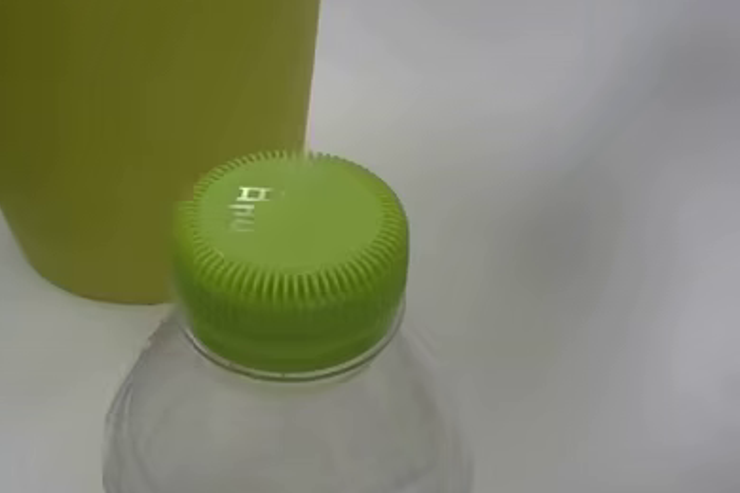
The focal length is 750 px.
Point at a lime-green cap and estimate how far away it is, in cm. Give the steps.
Location: (260, 260)
Edges: (175, 263), (407, 263)
Span in pixels = 407 − 175 = 232 px
True span ≈ 2.9 cm
Distance = focal length × true span / span in pixels = 750 × 2.9 / 232 = 9.4 cm
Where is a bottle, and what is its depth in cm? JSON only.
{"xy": [283, 471], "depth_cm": 10.8}
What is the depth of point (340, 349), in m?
0.09
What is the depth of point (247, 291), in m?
0.09
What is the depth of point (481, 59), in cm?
53.8
